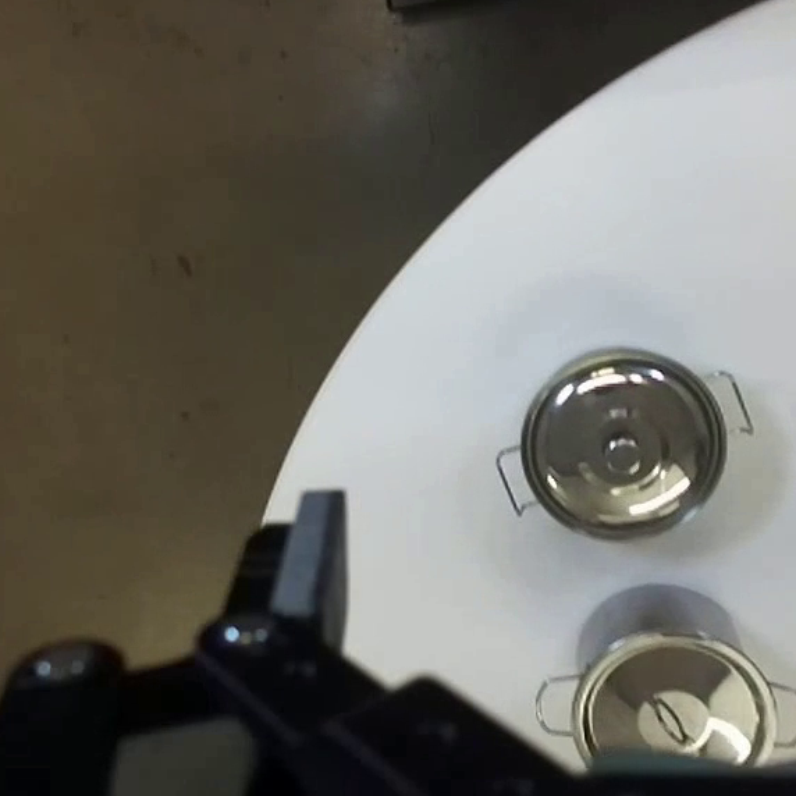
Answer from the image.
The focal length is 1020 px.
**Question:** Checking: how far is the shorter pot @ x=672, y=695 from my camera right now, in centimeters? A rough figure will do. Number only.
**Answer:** 48

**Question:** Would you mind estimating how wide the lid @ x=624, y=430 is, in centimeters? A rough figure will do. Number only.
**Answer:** 9

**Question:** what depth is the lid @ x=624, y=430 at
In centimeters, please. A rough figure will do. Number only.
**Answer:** 48

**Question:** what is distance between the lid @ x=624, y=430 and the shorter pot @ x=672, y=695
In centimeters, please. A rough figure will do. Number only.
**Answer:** 13

